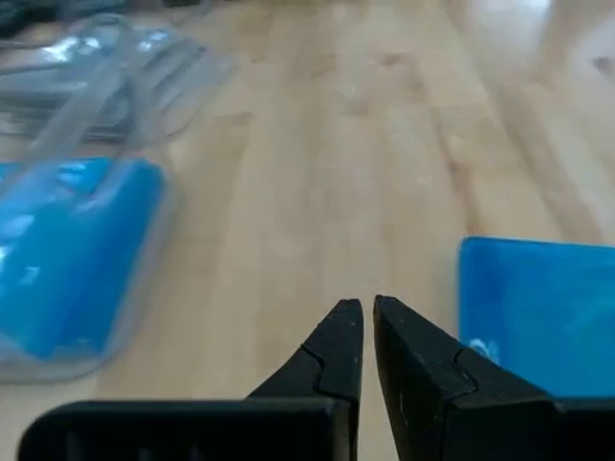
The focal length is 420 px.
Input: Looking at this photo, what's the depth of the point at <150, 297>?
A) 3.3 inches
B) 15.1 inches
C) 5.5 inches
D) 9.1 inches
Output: D)
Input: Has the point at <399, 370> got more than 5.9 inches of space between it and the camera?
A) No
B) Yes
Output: A)
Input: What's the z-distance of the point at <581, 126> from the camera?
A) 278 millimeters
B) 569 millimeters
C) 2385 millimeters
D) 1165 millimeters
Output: A)
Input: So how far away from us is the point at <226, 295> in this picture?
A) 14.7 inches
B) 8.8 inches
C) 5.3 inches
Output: B)
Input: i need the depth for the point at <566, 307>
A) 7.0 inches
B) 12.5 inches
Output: A)
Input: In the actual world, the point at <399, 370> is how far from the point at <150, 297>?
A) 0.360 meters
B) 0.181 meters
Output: B)
